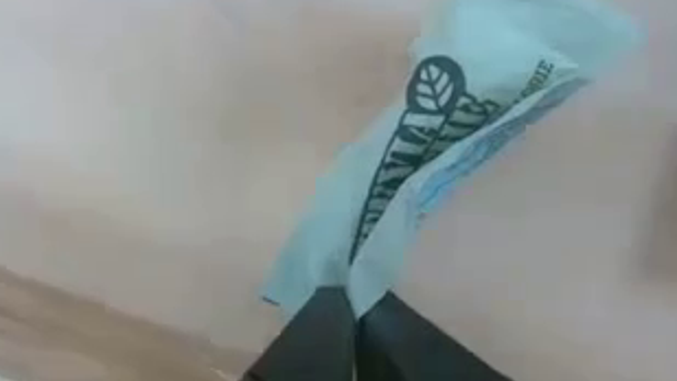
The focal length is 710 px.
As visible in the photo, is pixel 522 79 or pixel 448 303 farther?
pixel 448 303

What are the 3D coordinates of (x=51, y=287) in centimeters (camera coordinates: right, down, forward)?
(-5.5, 1.9, 13.2)

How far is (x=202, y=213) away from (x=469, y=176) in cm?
5.1

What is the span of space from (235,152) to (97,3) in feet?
0.123

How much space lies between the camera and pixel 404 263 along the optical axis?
136 millimetres

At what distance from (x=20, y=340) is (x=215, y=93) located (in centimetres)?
6.0

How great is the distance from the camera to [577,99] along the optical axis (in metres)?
0.136

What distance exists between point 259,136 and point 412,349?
0.202ft

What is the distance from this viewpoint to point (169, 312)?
0.134 metres

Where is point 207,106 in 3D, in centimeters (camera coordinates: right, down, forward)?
(-2.5, -1.6, 13.2)

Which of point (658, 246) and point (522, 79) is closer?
point (522, 79)

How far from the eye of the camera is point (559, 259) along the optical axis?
0.138 meters

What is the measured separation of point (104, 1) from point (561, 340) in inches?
4.23

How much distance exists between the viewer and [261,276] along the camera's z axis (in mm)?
134

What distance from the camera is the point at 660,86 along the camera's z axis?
0.451 feet

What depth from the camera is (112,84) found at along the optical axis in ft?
0.427

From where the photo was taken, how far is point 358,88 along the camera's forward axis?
5.26 inches

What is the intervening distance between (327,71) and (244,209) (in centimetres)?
3.0

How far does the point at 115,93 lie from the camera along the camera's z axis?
130 millimetres

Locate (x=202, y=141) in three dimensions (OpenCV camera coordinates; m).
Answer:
(-0.026, -0.009, 0.132)
